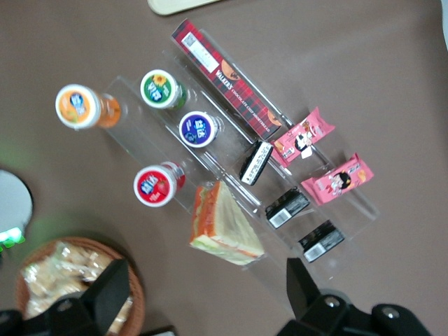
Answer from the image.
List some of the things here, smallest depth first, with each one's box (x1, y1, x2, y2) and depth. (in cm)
1. sandwich: [190, 181, 264, 265], 34.3 cm
2. orange bottle: [55, 84, 121, 130], 34.8 cm
3. small black box: [239, 141, 273, 186], 43.3 cm
4. small black box: [265, 187, 309, 229], 43.8 cm
5. small black box: [299, 220, 344, 262], 44.3 cm
6. red plaid cookie box: [172, 20, 281, 140], 44.5 cm
7. pink snack packet: [272, 107, 335, 167], 49.8 cm
8. pink snack packet: [301, 153, 374, 205], 50.0 cm
9. clear plastic display rack: [105, 52, 378, 309], 58.9 cm
10. brown wicker basket: [15, 237, 145, 336], 59.0 cm

